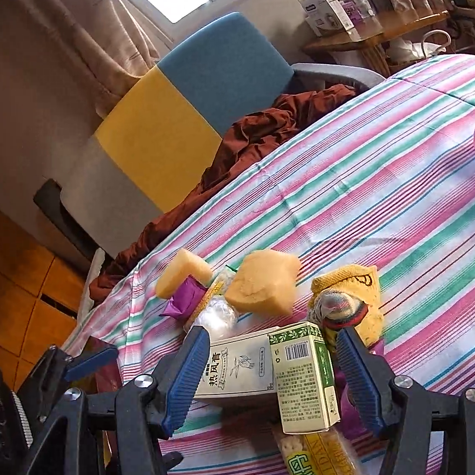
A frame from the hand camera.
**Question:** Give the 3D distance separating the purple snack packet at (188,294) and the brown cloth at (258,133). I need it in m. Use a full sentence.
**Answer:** The straight-line distance between the purple snack packet at (188,294) and the brown cloth at (258,133) is 0.463 m.

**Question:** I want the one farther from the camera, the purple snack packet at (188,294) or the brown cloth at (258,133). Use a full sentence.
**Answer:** In this photo, of the purple snack packet at (188,294) and the brown cloth at (258,133), the more distant one is the brown cloth.

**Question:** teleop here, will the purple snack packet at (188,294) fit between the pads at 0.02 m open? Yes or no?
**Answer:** no

